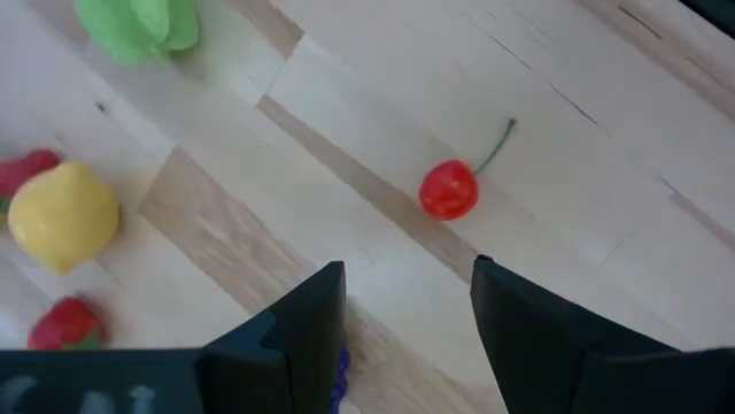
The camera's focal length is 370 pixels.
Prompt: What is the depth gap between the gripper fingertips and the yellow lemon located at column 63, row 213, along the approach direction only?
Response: 6.9 cm

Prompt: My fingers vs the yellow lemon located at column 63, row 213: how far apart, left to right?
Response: 15.8 cm left

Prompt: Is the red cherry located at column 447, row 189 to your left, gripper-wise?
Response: no

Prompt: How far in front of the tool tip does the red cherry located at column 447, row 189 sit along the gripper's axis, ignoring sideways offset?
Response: 5.1 cm

